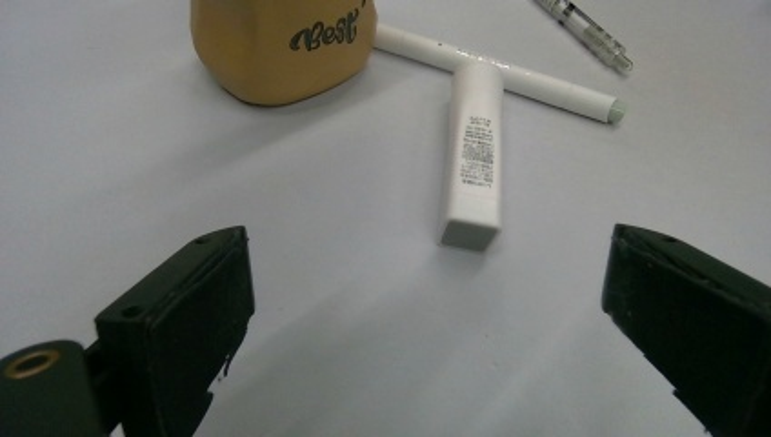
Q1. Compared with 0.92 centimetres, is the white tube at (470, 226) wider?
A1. yes

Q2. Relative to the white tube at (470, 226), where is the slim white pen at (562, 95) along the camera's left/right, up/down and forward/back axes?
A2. right: 5.9 centimetres / up: 6.4 centimetres / forward: 6.0 centimetres

